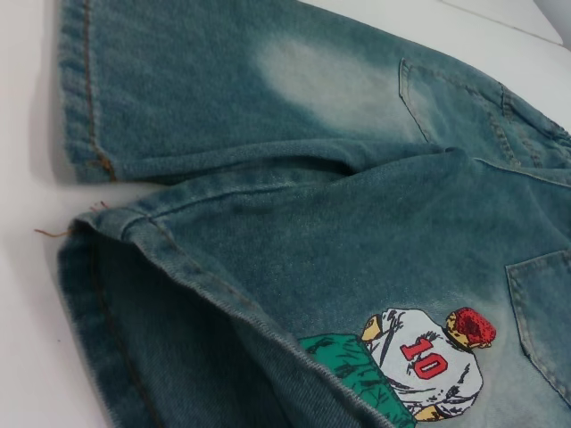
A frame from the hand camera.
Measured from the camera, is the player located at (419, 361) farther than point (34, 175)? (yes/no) yes
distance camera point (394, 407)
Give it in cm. 23.1 centimeters, roughly.
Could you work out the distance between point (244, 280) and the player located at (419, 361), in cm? That's roughly 9.6 centimeters.
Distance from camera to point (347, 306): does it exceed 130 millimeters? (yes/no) yes
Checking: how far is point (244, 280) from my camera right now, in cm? I'd estimate 23.0 centimeters.
